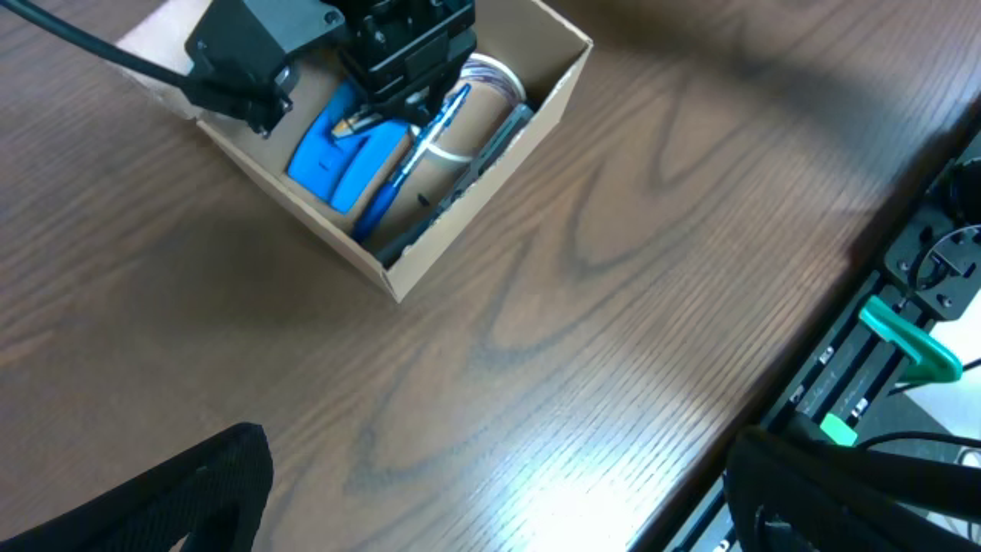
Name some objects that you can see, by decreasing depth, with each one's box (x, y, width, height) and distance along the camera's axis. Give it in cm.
black pen: [376, 104, 157, 163]; 37.7 cm
blue plastic object: [287, 81, 121, 132]; 35.3 cm
cardboard box: [120, 0, 473, 301]; 33.4 cm

